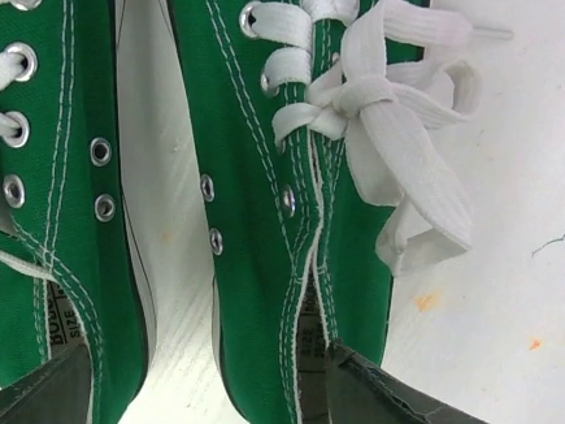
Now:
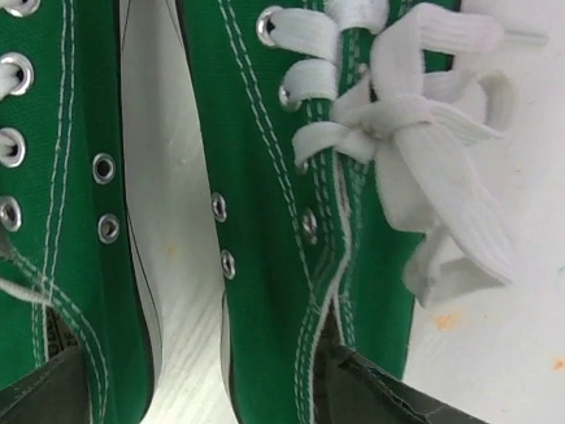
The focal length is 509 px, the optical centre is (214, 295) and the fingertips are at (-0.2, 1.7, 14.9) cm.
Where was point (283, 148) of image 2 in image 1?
[265, 131]
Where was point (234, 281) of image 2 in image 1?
[222, 259]
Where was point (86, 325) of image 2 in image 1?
[84, 295]
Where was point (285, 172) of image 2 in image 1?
[267, 153]
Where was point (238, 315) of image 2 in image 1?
[227, 293]
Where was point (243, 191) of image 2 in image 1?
[229, 171]
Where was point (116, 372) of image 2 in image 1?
[110, 340]
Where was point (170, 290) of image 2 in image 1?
[164, 275]
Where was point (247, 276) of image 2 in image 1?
[234, 253]
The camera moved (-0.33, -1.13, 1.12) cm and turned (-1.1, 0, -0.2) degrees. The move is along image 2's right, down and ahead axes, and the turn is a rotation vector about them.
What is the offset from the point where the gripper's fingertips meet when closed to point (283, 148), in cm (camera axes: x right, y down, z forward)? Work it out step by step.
Match in image 1: (265, 131)
Lens distortion: small
Without the rotation = (265, 131) rotated by (1.1, 0, 0.2) degrees = (266, 120)
Shift in y = 120 − 148 = -28 px
Pixels from centre = 120 − 295 = -175 px
Depth = (focal length × move down − pixels from centre × move ahead) ÷ shift = (509 × (-1.13) − (-175) × 1.12) ÷ (-28) = (-575.17 − (-196)) ÷ (-28) = -379.17 ÷ (-28) = 13.5 cm
Right of the camera = (x − centre x) × depth ÷ focal length = (283 − 214) × 13.5 ÷ 509 = 1.8 cm
Down from the camera = (y − centre y) × depth ÷ focal length = (148 − 295) × 13.5 ÷ 509 = -3.9 cm
From the fingertips = (right, down, depth) − fingertips = (1.8, -3.9, 13.5) − (-0.2, 1.7, 14.9) = (2.0, -5.6, -1.4) cm
Between the fingers? no
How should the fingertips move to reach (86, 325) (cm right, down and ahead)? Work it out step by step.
Match in image 1: (84, 295)
Lens distortion: small
Without the rotation = (84, 295) rotated by (1.1, 0, 0.2) degrees = (84, 285)
Shift in y = 285 − 325 = -40 px
Pixels from centre = 285 − 295 = -10 px
Depth = (focal length × move down − pixels from centre × move ahead) ÷ shift = (509 × (-1.13) − (-10) × 1.12) ÷ (-40) = (-575.17 − (-11.2)) ÷ (-40) = -563.97 ÷ (-40) = 14.1 cm
Right of the camera = (x − centre x) × depth ÷ focal length = (86 − 214) × 14.1 ÷ 509 = -3.5 cm
Down from the camera = (y − centre y) × depth ÷ focal length = (325 − 295) × 14.1 ÷ 509 = 0.8 cm
From the fingertips = (right, down, depth) − fingertips = (-3.5, 0.8, 14.1) − (-0.2, 1.7, 14.9) = (-3.3, -0.9, -0.8) cm
Between the fingers? maybe
